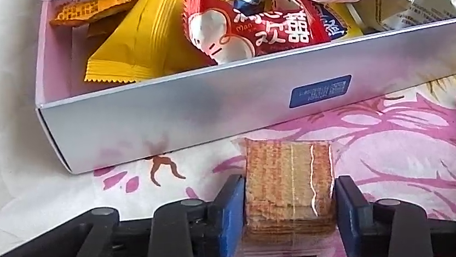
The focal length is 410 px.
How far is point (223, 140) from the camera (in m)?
0.192
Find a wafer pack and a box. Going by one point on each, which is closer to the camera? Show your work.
Wafer pack: pixel (289, 189), depth: about 14.4 cm
Box: pixel (238, 96), depth: about 17.5 cm
Compare the depths: 14.4 < 17.5
Closer: wafer pack
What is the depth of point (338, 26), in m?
0.215
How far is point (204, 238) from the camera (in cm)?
9.4
